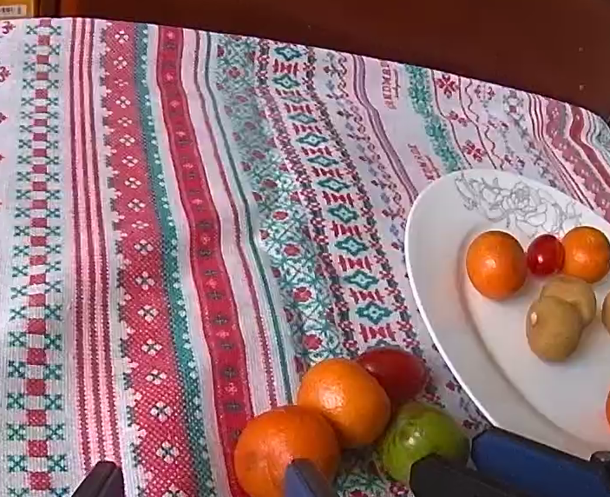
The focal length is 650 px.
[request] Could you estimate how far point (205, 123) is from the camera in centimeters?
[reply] 32.4 centimeters.
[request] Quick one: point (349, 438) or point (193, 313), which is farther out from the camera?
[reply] Point (193, 313).
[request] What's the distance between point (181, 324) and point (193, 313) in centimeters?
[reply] 0.7 centimeters.
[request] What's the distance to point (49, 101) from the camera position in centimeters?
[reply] 30.1 centimeters.
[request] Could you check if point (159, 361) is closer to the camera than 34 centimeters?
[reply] Yes.
